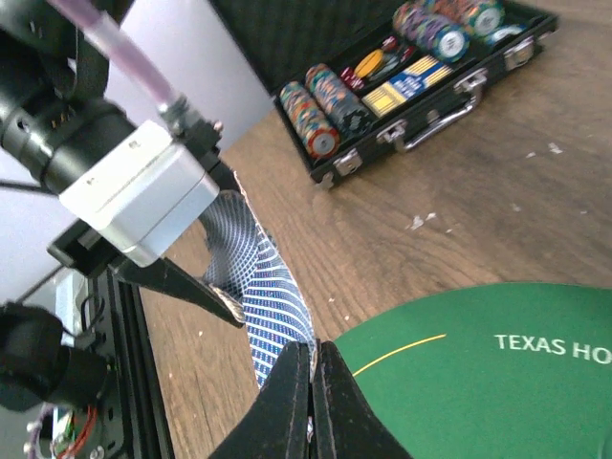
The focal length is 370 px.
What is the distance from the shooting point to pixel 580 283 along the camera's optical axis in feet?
0.897

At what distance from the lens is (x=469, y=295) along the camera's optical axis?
305mm

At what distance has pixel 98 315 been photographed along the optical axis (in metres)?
0.523

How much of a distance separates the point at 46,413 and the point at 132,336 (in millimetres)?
149

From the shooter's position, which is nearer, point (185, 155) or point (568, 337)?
point (185, 155)

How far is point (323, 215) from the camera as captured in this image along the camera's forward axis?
433 mm

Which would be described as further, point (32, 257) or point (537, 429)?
point (32, 257)

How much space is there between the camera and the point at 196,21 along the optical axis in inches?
21.49

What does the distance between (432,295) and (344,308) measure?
8.3 cm

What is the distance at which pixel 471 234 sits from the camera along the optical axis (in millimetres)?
335

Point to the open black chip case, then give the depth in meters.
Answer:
(436, 110), 0.404 meters

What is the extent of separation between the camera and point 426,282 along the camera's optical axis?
331mm

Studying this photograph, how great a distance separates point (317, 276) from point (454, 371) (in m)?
0.159

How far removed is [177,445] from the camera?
36.4 cm

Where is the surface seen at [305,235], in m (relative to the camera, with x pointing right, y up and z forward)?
(0.002, -0.007, 0.430)

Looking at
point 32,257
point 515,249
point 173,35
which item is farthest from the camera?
point 32,257

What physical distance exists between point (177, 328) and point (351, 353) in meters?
0.230

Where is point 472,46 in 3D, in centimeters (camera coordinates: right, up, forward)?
(19.6, 21.3, 42.9)
